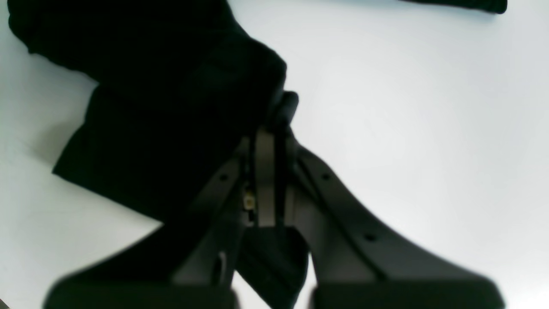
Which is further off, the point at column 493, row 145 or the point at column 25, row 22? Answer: The point at column 493, row 145.
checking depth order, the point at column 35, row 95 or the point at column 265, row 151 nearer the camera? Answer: The point at column 265, row 151.
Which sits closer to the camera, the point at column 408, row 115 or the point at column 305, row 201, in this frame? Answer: The point at column 305, row 201.
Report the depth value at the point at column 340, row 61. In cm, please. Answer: ~20.7cm.
